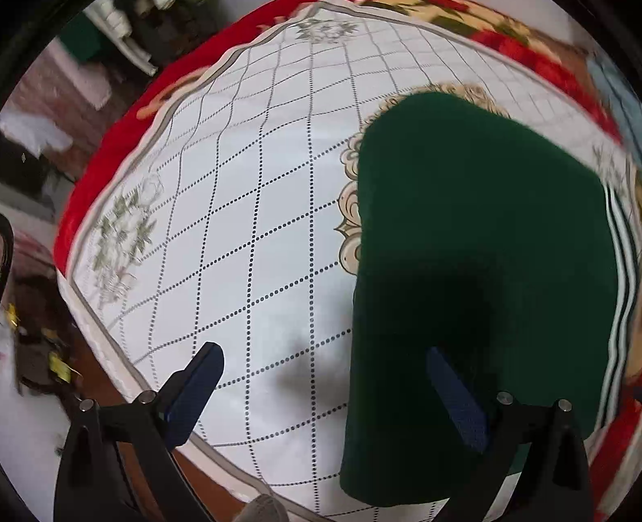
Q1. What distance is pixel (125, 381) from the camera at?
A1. 22.0 cm

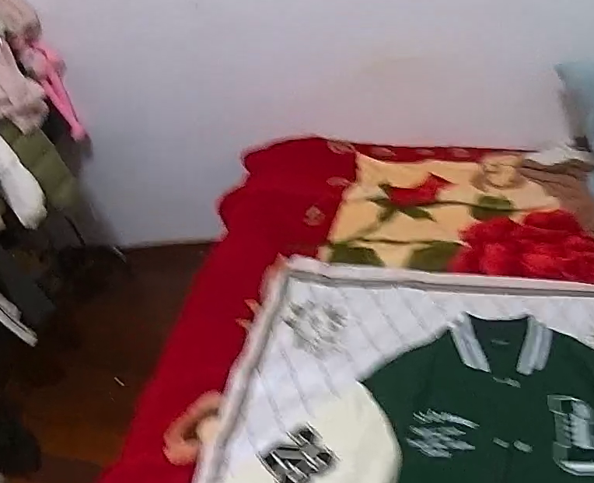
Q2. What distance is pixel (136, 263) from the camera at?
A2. 203.5 cm

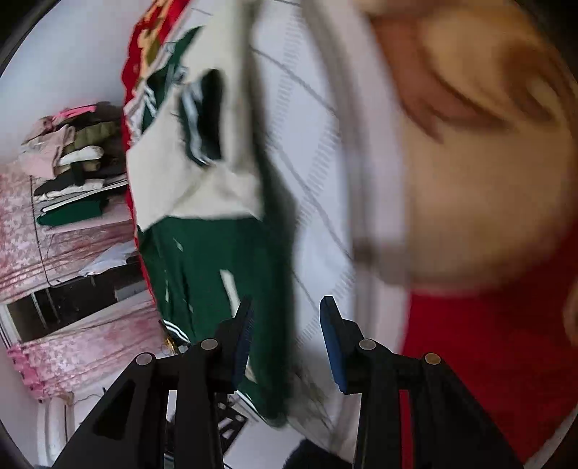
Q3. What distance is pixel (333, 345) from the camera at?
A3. 8.5 cm

